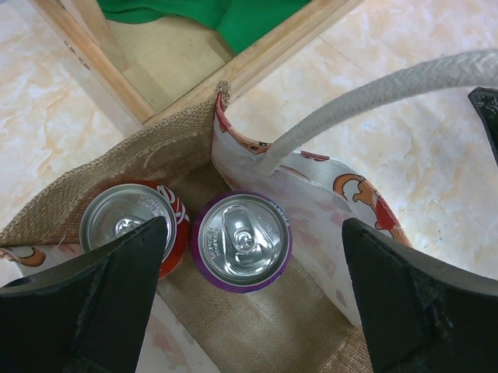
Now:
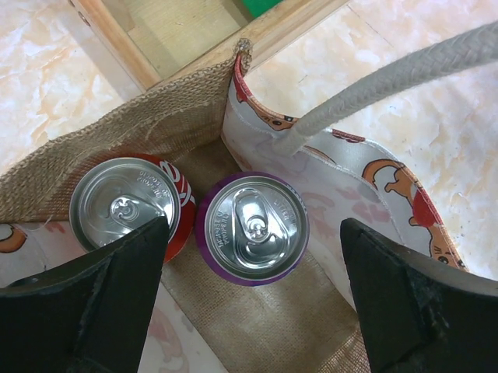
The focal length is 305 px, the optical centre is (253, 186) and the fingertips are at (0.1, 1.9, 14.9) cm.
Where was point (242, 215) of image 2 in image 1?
[231, 229]
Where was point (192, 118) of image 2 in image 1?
[184, 147]
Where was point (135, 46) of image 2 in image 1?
[130, 85]
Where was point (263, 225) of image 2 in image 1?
[249, 237]
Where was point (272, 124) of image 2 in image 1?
[251, 149]
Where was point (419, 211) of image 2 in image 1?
[381, 217]
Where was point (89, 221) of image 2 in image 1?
[96, 241]
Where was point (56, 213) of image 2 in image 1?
[67, 236]
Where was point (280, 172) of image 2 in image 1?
[265, 190]
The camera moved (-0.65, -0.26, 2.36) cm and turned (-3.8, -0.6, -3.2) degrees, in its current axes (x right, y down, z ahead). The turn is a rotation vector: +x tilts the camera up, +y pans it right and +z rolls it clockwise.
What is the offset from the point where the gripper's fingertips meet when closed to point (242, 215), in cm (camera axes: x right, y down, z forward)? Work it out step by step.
In image 1: (231, 229)
Lens distortion: small
With the camera's turn undone = (231, 229) rotated by (3.8, 0.6, 3.2) degrees = (233, 207)
Parallax in x = 233 - 242 = -9 px, too small to triangulate
Estimated depth ≈ 15.9 cm
Right of the camera = (x - centre x) × depth / focal length = (242 - 253) × 15.9 / 305 = -0.6 cm
Down from the camera = (y - centre y) × depth / focal length = (215 - 186) × 15.9 / 305 = 1.5 cm
Offset = (right, down, depth) - fingertips = (-0.6, 1.5, 15.9) - (0.1, 1.9, 14.9) = (-0.7, -0.4, 1.0) cm
Is that point where the fingertips would close? maybe
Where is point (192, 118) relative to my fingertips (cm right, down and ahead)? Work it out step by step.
In image 1: (184, 147)
Lens distortion: small
With the camera's turn undone = (184, 147) rotated by (3.8, 0.6, 3.2) degrees = (189, 123)
Parallax in y = 123 - 118 = 5 px, too small to triangulate
Estimated depth ≈ 16.7 cm
Right of the camera = (x - centre x) × depth / focal length = (192 - 253) × 16.7 / 305 = -3.3 cm
Down from the camera = (y - centre y) × depth / focal length = (118 - 186) × 16.7 / 305 = -3.7 cm
Offset = (right, down, depth) - fingertips = (-3.3, -3.7, 16.7) - (0.1, 1.9, 14.9) = (-3.4, -5.6, 1.8) cm
Is that point where the fingertips would close? no
